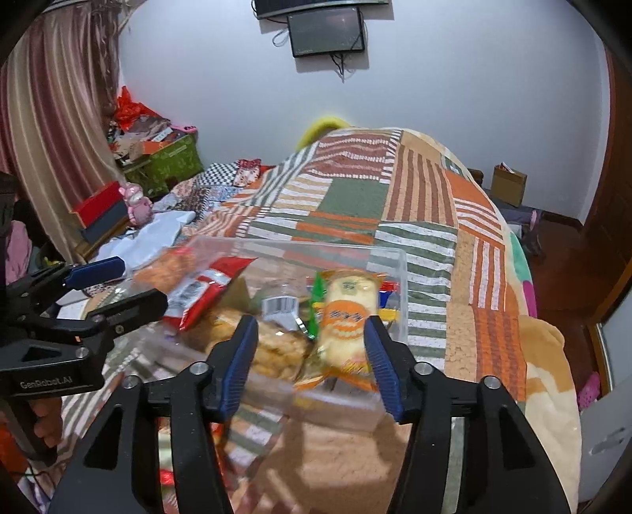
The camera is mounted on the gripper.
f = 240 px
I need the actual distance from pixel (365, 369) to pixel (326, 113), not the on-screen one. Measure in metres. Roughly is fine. 1.46 m.
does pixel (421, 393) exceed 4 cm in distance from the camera Yes.
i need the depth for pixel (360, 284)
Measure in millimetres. 165 mm.
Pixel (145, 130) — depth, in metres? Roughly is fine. 1.36 m.
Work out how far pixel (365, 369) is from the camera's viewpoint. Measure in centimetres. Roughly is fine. 13 cm.
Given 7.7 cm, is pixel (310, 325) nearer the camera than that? No.
